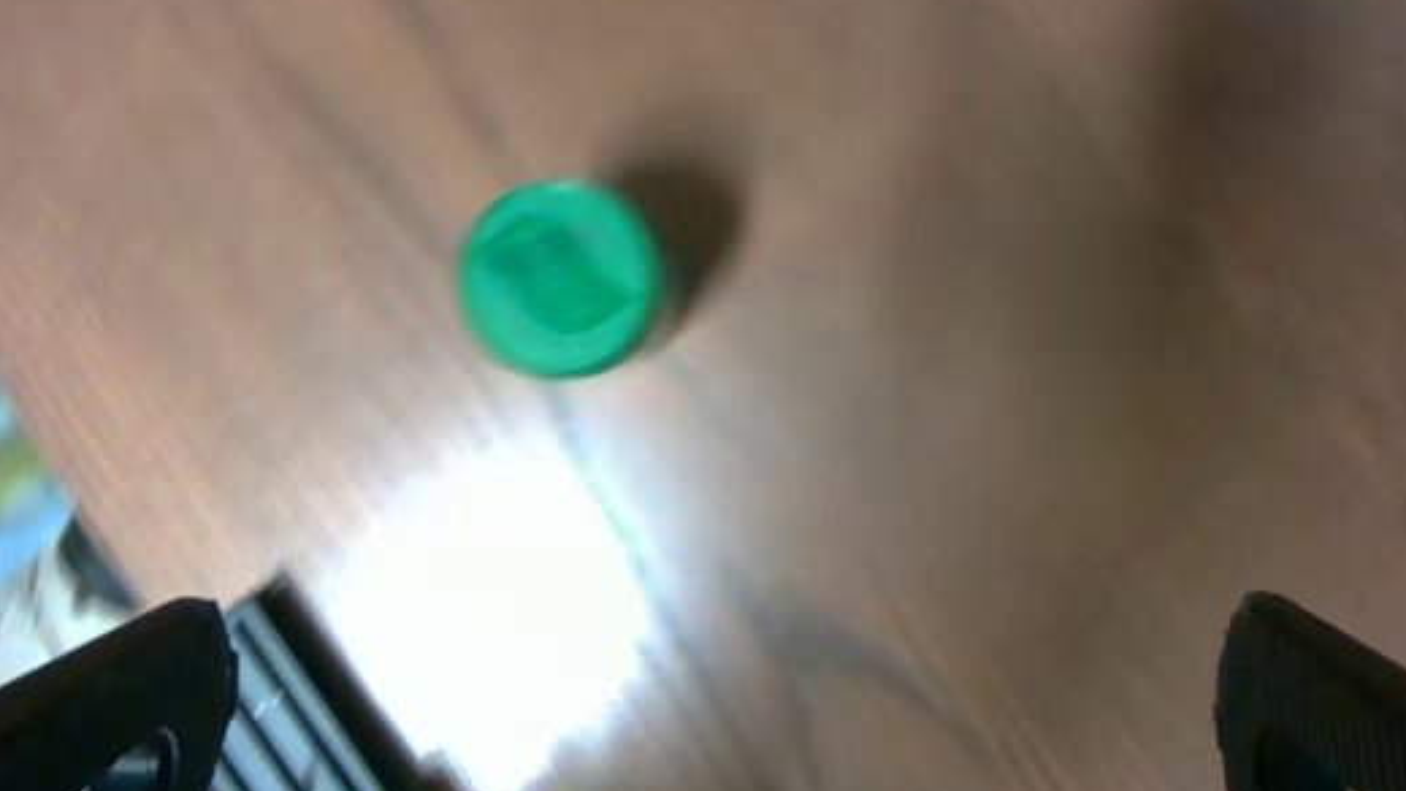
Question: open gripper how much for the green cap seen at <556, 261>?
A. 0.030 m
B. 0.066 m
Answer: B

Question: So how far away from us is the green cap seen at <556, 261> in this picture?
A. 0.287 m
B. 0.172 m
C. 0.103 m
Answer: A

